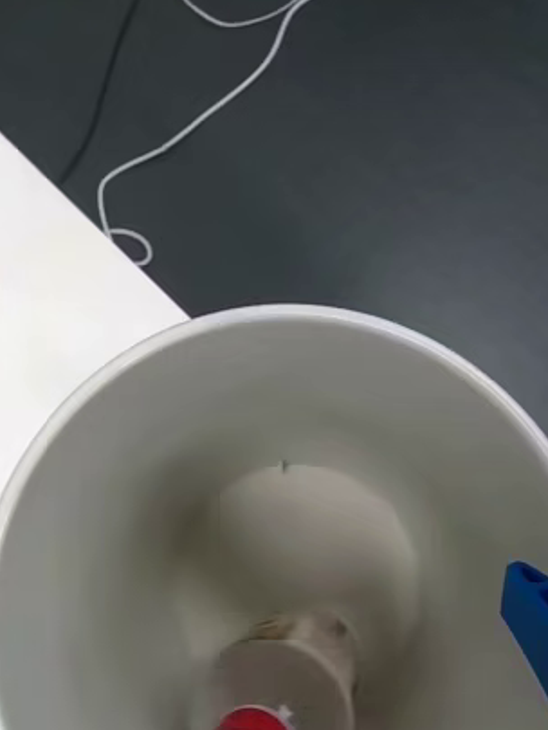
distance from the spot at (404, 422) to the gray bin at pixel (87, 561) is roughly 0.16 m
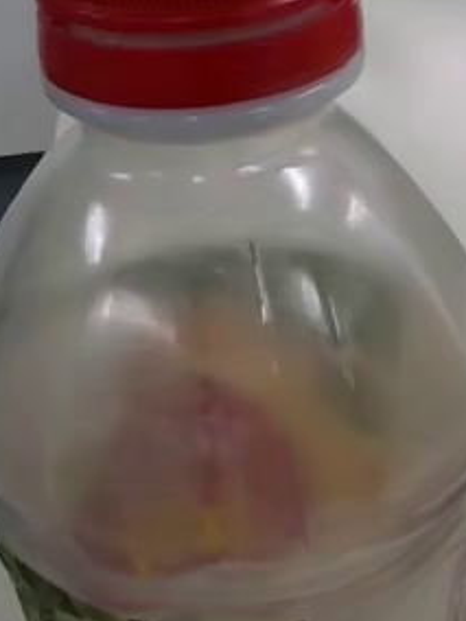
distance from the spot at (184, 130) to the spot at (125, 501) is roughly 0.04 m
